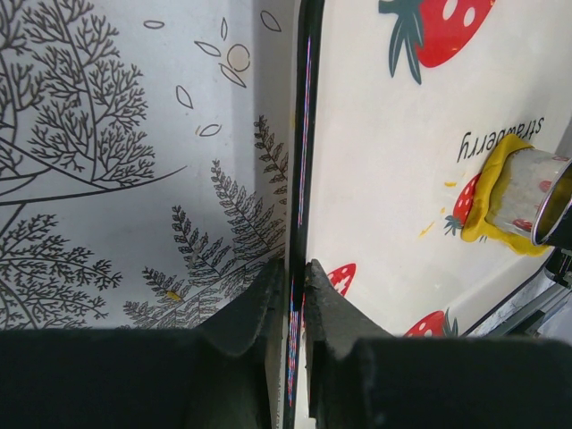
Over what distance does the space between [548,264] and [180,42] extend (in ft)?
1.612

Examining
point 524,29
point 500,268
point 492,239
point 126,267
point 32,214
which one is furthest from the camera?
point 500,268

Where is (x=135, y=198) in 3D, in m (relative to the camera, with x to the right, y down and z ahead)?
(-0.041, -0.004, 0.105)

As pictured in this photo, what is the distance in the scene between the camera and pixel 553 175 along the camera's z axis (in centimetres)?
21.8

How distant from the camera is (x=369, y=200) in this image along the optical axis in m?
0.167

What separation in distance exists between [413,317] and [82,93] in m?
0.232

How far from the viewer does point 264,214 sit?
0.445ft

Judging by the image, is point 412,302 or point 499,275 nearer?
point 412,302

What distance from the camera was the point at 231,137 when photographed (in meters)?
0.115

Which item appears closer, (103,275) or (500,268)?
(103,275)

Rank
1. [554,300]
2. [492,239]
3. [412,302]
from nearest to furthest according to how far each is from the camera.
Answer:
[412,302], [492,239], [554,300]

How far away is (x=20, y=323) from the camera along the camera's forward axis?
0.325 ft

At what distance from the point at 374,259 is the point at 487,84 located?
0.348 ft

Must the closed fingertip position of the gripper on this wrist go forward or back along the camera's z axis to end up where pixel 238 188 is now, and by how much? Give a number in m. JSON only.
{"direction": "back", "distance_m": 0.025}

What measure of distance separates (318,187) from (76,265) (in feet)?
0.273

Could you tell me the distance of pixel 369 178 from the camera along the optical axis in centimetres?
16.1

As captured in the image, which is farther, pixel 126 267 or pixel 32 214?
pixel 126 267

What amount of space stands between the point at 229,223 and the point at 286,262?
2.7 centimetres

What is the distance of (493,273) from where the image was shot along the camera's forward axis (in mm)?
325

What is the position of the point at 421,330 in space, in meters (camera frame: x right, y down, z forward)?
(0.097, 0.083, 0.271)

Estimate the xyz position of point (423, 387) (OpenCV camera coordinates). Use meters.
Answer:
(0.011, 0.014, 0.031)

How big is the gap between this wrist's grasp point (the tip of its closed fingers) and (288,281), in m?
0.021

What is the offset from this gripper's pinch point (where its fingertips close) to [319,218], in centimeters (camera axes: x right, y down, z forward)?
(1.1, -1.9, 0.3)

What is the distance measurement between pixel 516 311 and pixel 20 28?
525 mm

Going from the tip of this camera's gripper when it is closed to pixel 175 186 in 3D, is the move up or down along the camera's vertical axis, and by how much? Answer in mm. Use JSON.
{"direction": "up", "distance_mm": 28}

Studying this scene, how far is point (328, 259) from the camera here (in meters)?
0.166

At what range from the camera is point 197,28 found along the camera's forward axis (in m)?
0.097
